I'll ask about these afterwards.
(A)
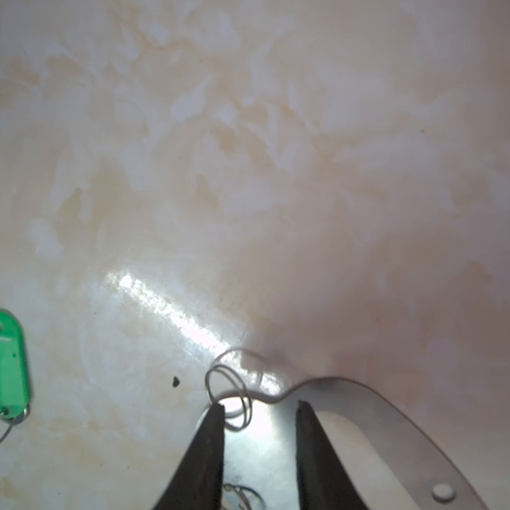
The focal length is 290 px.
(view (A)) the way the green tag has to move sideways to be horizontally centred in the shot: right.
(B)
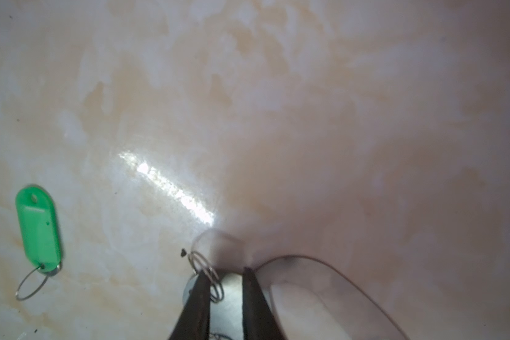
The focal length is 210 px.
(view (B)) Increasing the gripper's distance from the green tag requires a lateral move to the right.
